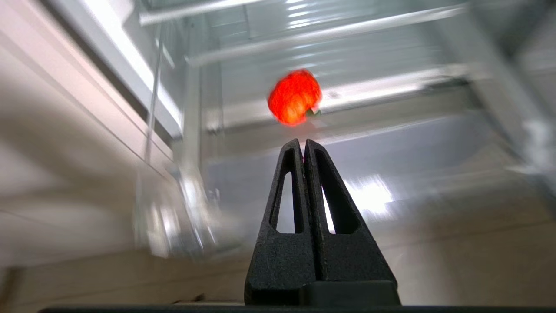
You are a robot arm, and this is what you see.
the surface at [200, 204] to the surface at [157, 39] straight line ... 231 mm
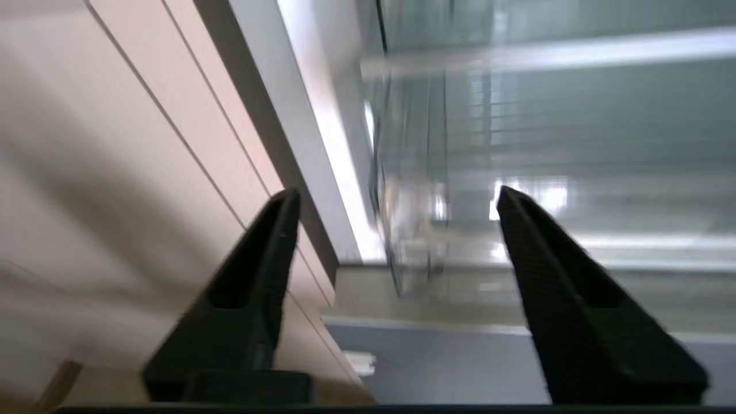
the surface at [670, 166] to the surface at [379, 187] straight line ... 241 mm
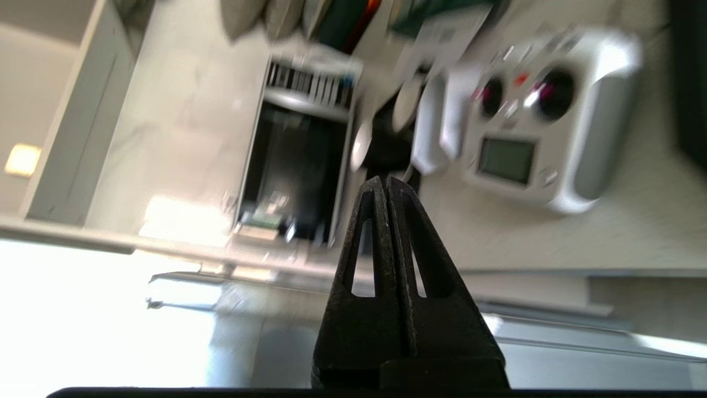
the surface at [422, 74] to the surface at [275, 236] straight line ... 556 mm
